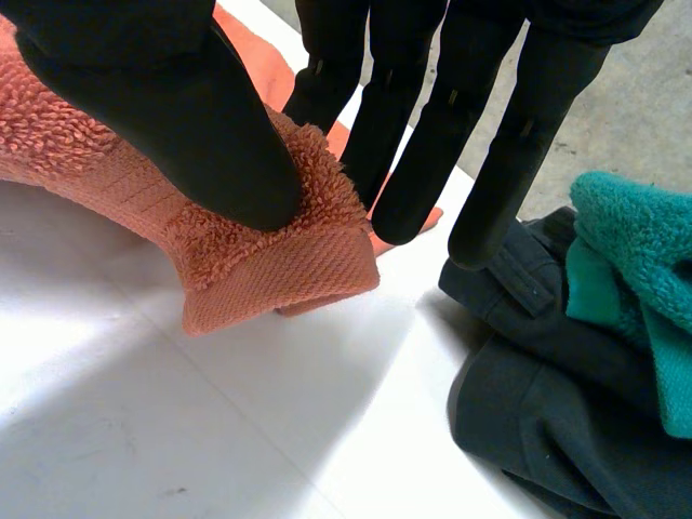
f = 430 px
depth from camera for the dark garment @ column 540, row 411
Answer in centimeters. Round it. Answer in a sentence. Looking through the camera, the dark garment @ column 540, row 411 is about 18 centimeters away.
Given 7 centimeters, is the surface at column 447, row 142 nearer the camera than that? no
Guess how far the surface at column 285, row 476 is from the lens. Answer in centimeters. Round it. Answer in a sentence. In camera coordinates, the surface at column 285, row 476 has a depth of 15 centimeters.
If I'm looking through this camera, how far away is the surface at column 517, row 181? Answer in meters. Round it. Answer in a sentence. The z-distance from the camera to the surface at column 517, row 181 is 0.12 meters.
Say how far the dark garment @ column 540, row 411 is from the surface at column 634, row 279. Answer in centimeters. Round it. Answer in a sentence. From the dark garment @ column 540, row 411 to the surface at column 634, row 279 it is 7 centimeters.
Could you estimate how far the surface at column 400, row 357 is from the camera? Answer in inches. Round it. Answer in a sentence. From the lens, the surface at column 400, row 357 is about 9 inches away.
